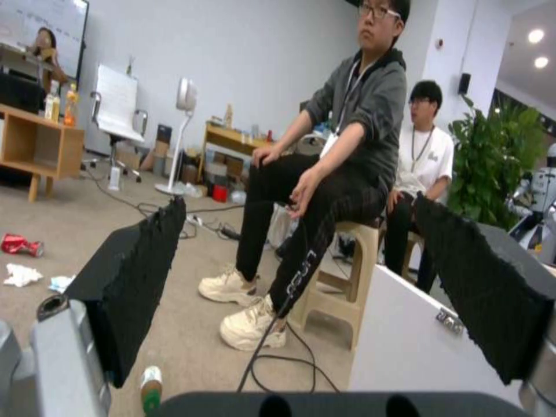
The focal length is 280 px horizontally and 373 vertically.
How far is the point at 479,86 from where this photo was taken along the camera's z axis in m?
3.967

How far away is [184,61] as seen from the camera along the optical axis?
4.625 m

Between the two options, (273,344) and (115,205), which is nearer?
(273,344)

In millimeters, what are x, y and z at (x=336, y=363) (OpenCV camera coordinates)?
(239, 470, 1130)

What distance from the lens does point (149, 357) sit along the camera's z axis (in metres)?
0.867

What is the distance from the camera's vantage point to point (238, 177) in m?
4.728

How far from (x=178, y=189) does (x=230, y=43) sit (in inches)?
96.12

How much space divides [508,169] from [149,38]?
523.0cm

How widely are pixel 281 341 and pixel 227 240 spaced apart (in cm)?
123.9

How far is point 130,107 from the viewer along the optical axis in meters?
3.405

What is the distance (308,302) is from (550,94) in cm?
661.1

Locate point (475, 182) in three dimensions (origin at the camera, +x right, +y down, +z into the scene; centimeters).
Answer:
(233.3, -22.8, 328.4)

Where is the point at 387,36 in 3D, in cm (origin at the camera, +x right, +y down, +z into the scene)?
(49.8, -58.1, 126.5)

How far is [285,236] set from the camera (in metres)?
2.497

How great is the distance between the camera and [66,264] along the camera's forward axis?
120.8cm

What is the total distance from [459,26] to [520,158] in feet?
4.963

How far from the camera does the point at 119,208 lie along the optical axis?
2.163 metres

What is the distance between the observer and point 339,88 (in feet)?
4.592

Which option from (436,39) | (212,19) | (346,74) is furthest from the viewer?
(212,19)

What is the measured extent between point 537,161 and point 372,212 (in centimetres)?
335.2

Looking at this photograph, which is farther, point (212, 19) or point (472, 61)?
point (212, 19)

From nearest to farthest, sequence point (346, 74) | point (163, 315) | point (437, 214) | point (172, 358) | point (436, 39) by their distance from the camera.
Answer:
point (437, 214), point (172, 358), point (163, 315), point (346, 74), point (436, 39)

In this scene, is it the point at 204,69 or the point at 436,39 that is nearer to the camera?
the point at 436,39
